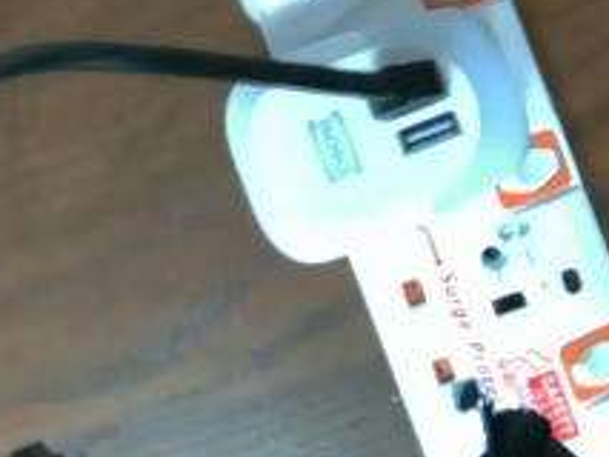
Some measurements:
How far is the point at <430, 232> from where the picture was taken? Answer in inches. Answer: Approximately 10 inches.
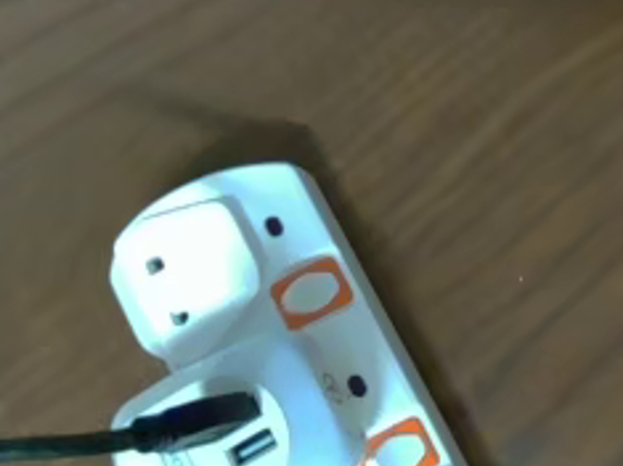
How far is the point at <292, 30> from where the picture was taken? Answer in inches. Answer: Approximately 12 inches.
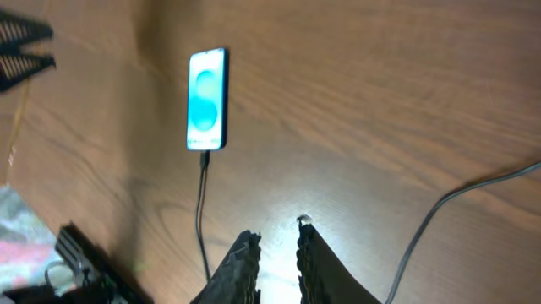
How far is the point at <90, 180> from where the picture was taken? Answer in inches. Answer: Approximately 23 inches.
